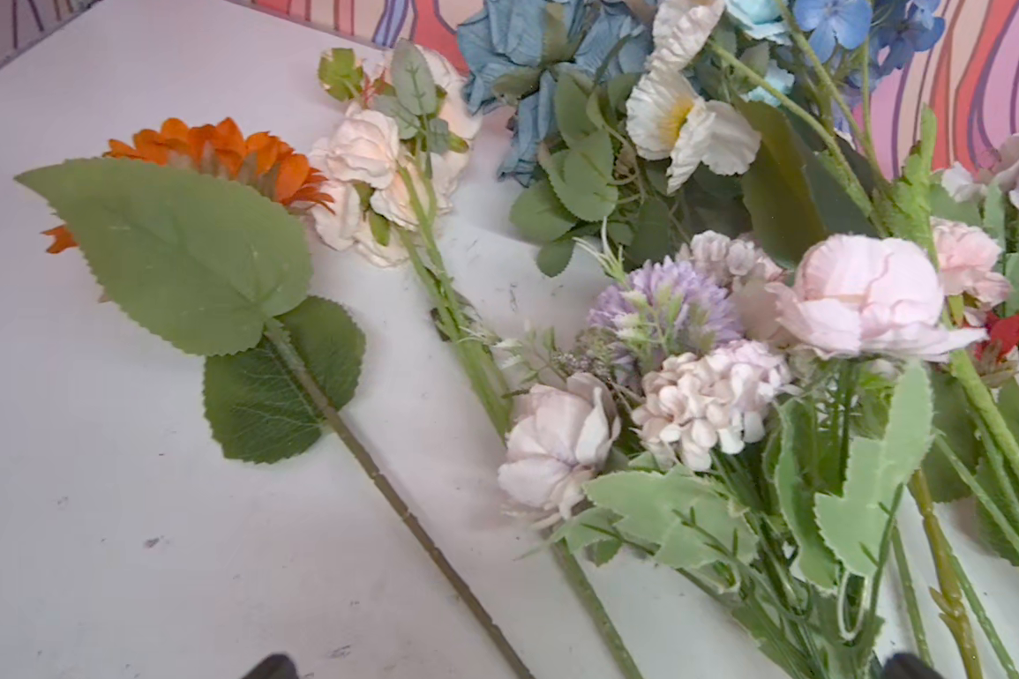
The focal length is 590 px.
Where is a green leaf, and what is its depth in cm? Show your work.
Position in the image: (197, 256)
Edges: (119, 306), (199, 174)
Apparent span = √((199 − 119)² + (306 − 174)²) = 154 px
Real span ≈ 6.1 cm
Distance from the camera = focal length × real span ÷ apparent span = 590 × 6.1 ÷ 154 = 23.4 cm
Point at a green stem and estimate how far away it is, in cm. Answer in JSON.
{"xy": [273, 325], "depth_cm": 25.2}
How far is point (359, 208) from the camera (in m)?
0.308
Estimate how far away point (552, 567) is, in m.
0.250
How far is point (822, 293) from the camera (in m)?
0.186
